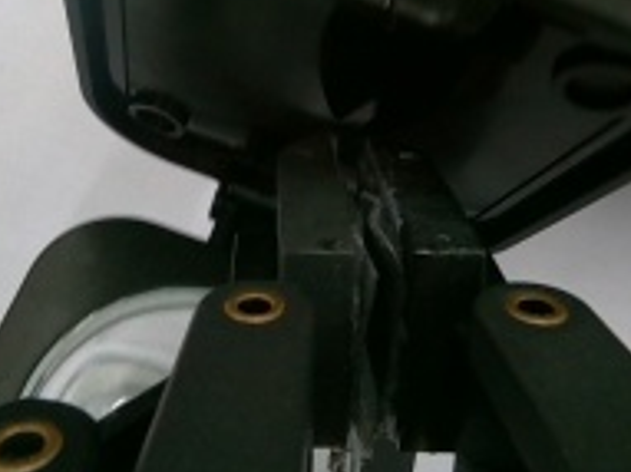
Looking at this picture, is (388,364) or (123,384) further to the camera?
(123,384)

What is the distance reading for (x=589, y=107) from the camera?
81 millimetres

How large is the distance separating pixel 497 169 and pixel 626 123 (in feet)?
0.07

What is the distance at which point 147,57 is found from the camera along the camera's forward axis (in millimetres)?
94

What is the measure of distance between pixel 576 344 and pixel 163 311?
7.8 centimetres

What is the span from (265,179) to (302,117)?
25 millimetres

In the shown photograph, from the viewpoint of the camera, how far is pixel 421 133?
9.8 centimetres

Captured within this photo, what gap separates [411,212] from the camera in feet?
0.29

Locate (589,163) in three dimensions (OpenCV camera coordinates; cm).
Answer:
(3.3, -0.9, 8.9)

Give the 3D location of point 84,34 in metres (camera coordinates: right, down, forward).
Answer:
(-0.030, -0.026, 0.091)

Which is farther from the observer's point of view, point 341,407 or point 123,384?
point 123,384

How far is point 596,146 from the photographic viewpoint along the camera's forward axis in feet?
0.28

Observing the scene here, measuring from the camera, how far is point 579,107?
0.08m

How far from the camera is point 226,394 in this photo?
0.06 meters

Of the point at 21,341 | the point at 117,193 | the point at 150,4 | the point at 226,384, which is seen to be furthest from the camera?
the point at 117,193

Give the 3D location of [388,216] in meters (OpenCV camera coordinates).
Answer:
(0.009, -0.003, 0.089)

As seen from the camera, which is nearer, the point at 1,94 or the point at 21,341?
the point at 21,341

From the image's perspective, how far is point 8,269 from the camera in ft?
0.67

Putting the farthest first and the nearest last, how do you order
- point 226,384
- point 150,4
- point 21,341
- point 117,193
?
point 117,193, point 21,341, point 150,4, point 226,384

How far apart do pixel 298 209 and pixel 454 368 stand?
2.6 centimetres

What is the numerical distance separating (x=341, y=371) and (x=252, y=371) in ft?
0.07

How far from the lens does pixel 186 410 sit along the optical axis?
61mm

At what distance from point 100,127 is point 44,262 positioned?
0.12 meters
